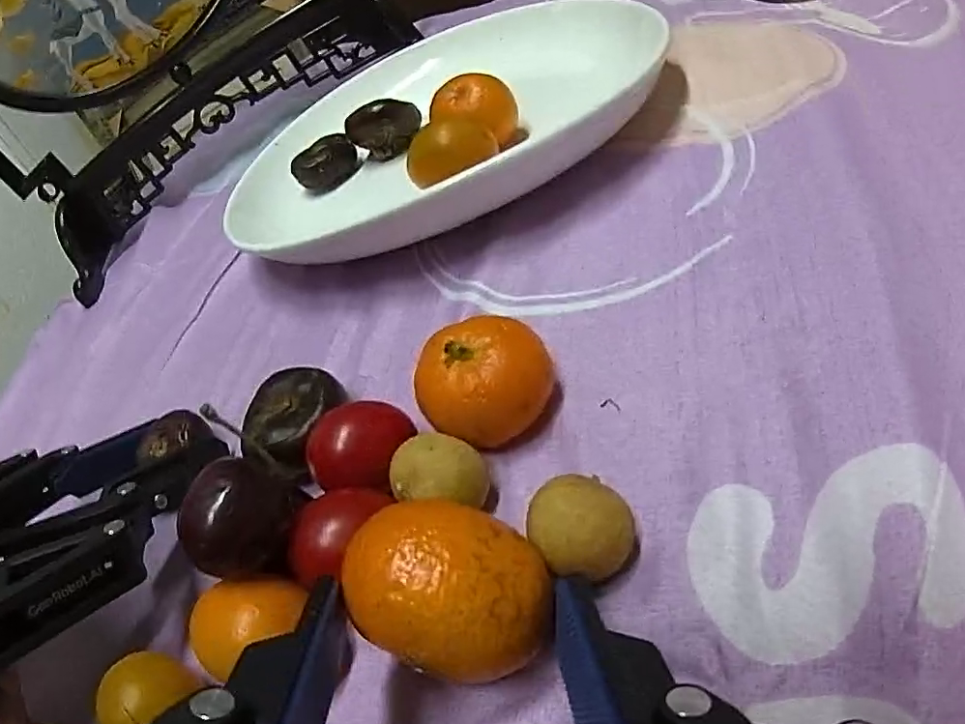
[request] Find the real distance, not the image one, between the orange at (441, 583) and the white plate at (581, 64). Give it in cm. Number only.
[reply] 30.2
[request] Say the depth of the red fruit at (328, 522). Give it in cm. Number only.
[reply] 14.3
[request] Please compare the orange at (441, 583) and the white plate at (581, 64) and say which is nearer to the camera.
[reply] orange
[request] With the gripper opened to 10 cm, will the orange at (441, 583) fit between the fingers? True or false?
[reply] true
